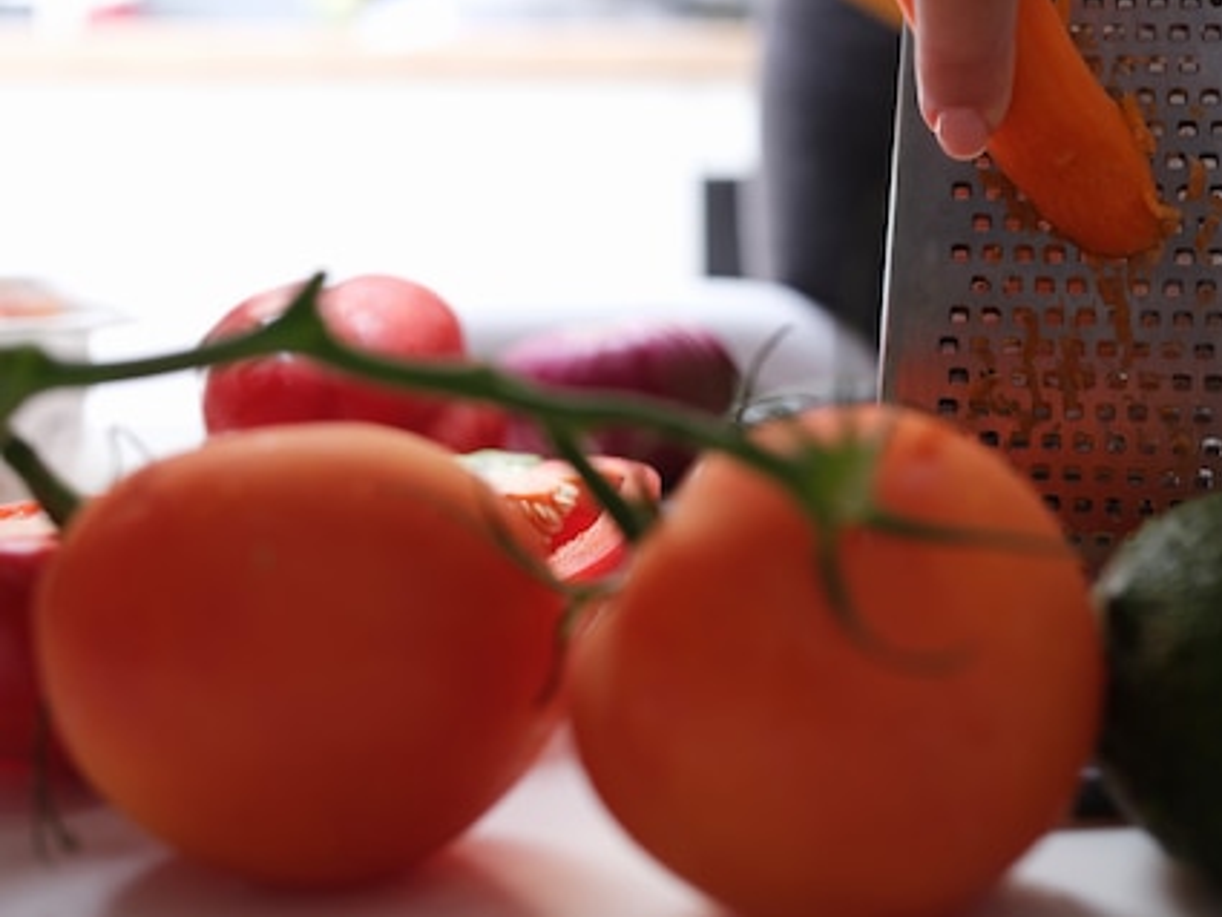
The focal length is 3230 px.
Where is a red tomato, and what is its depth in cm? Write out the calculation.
Pixel: (300, 648)
Endpoints: (35, 630), (559, 659)
Size in pixels = √((559 - 35)² + (659 - 630)²) = 525 px
Actual size ≈ 8.5 cm
Depth = focal length · actual size / size in pixels = 3230 · 8.5 / 525 = 52.3 cm
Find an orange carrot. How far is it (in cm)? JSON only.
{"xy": [1048, 107], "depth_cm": 63.6}
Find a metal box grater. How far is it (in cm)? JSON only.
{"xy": [1180, 311], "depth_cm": 67.3}
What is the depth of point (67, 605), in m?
0.525
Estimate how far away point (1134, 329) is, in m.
0.678
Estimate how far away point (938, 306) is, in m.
0.688
